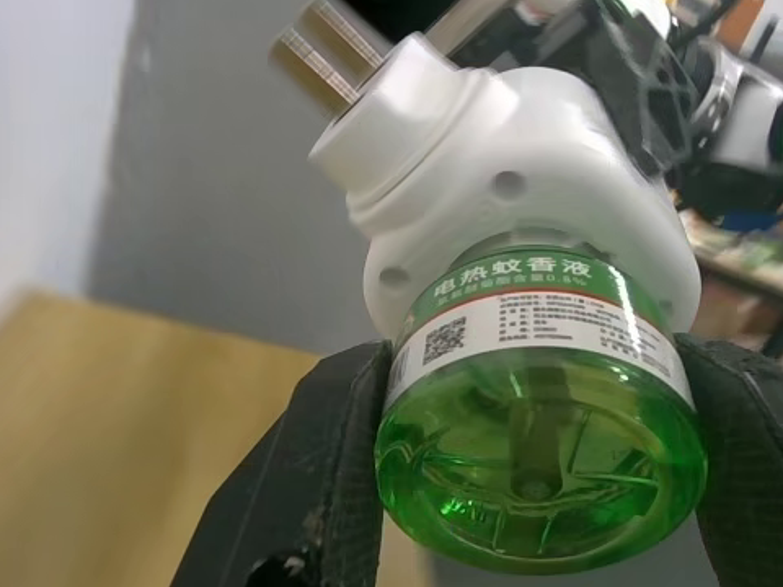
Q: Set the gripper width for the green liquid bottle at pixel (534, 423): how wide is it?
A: It's about 3.7 centimeters across.
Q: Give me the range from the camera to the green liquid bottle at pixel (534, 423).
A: Roughly 7.7 centimeters from the viewpoint.
